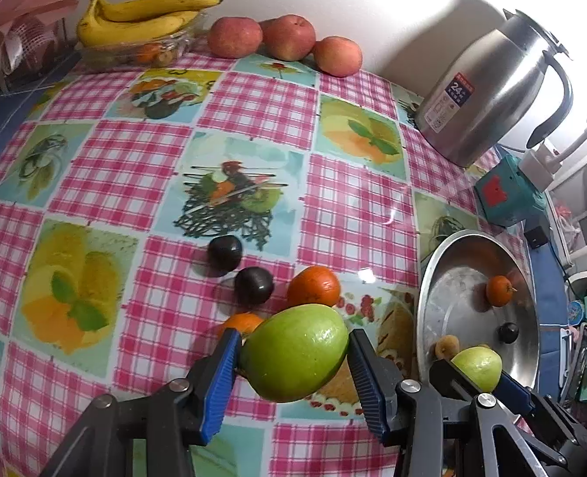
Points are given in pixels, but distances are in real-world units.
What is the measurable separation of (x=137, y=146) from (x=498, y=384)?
0.364 meters

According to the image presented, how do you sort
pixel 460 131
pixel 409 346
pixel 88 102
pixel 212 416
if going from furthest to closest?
pixel 460 131, pixel 88 102, pixel 409 346, pixel 212 416

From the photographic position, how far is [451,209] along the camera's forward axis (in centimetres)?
29.3

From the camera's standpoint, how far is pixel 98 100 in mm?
236

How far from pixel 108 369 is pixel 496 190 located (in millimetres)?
466

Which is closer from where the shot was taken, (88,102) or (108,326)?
(108,326)

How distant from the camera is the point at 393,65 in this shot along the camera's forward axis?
0.374 metres

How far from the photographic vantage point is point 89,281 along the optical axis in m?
0.165

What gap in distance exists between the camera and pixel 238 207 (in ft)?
0.728

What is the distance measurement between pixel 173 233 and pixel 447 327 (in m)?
0.265

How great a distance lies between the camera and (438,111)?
307mm

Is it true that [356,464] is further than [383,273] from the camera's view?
No

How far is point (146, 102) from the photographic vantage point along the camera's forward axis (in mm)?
247

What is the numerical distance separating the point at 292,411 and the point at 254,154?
0.739 ft

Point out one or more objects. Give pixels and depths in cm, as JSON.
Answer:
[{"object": "steel thermos jug", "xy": [488, 87], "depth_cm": 23.3}, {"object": "green guava", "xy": [295, 351], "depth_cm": 9.3}]

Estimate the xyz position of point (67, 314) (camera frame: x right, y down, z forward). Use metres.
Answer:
(-0.178, 0.054, 0.149)

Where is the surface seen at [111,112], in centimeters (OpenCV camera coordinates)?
(-20.8, -15.2, 23.3)

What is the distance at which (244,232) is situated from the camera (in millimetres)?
214
